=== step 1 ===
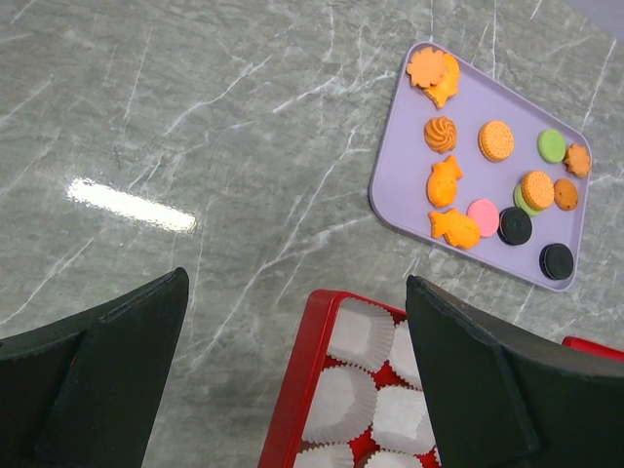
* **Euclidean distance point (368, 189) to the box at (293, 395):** 21 cm.
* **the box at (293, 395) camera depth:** 32 cm.
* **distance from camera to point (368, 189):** 40 cm.
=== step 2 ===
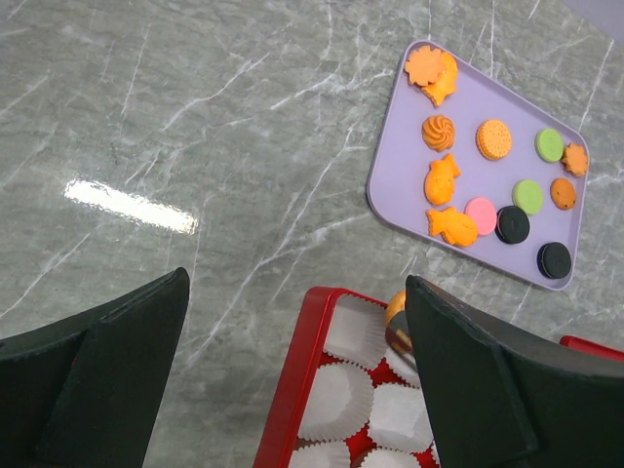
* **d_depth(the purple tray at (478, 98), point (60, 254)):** 17 cm.
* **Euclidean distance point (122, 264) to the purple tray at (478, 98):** 44 cm.
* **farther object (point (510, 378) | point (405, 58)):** Point (405, 58).
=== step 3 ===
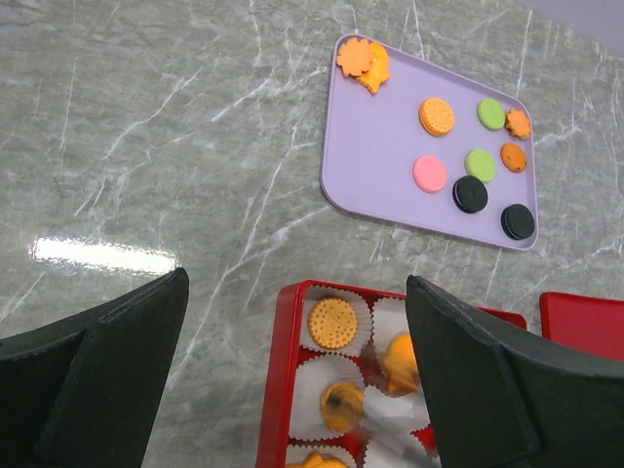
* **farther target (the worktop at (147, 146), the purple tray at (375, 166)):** The purple tray.
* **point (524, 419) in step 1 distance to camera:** 7 cm.
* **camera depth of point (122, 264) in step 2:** 31 cm.
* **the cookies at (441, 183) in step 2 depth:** 41 cm.
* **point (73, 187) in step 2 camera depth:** 30 cm.
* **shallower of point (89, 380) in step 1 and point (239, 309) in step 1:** Point (89, 380) in step 1.
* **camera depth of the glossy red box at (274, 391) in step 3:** 31 cm.
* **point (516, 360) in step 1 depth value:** 7 cm.
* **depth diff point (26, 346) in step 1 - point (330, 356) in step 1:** -27 cm.
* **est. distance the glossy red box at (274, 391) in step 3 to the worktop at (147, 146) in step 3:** 24 cm.
